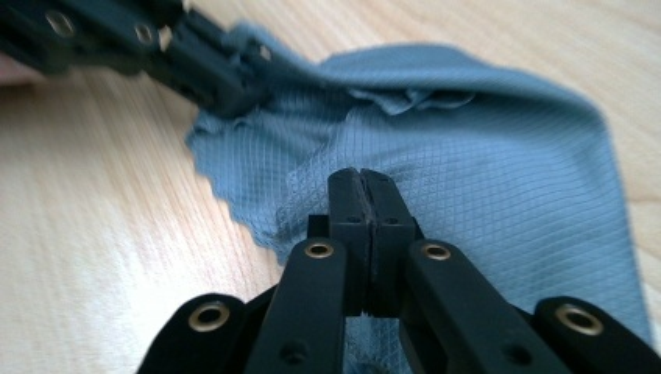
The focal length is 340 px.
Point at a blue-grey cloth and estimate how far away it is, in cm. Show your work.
Location: (487, 141)
Opposite edges: (200, 118), (623, 210)
Apparent size = sqrt((623 - 200)^2 + (210 - 118)^2) = 433 px
Real size ≈ 15.6 cm
Depth = focal length * real size / apparent size = 340 * 15.6 / 433 = 12.2 cm
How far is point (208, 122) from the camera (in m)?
0.14
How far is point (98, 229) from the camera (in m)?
0.13
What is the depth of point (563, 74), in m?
0.16
